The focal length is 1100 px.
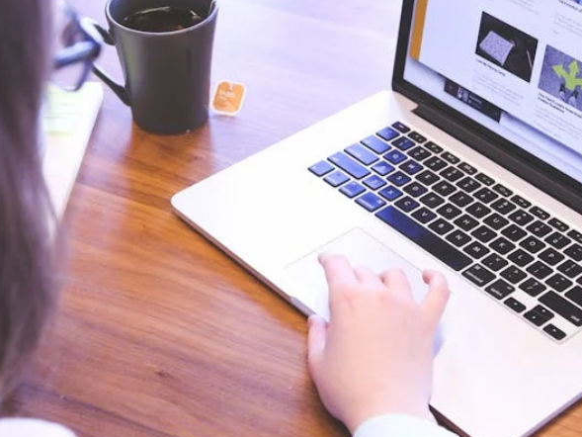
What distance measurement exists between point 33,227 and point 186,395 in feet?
0.88

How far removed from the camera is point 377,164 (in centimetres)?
103

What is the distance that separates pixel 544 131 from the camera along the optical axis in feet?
3.20

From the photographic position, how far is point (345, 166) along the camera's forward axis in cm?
102

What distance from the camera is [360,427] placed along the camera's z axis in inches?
30.2

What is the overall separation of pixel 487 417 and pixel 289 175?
324mm

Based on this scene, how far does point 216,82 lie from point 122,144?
0.13 metres

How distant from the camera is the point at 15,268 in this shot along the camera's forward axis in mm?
591

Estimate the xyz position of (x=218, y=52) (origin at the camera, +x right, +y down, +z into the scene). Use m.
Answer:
(-0.08, -0.18, 1.18)

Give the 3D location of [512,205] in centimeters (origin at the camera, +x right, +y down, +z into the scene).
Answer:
(19, -1, 97)

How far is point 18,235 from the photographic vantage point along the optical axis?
0.58m

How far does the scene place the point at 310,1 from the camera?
1.27 meters

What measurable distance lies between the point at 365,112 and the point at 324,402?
38cm

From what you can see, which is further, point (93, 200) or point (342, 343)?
point (93, 200)

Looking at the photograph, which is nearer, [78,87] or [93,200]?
[78,87]

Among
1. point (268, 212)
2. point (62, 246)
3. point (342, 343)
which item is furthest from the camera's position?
point (268, 212)

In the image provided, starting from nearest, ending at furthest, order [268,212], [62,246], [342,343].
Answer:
[62,246], [342,343], [268,212]

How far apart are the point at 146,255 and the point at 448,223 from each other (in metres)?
0.26

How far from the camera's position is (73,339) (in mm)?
862

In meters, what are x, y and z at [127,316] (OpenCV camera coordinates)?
(-0.13, 0.08, 0.88)

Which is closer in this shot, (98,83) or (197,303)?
(197,303)

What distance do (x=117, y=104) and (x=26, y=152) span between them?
543 mm

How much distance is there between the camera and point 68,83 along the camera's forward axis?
114cm
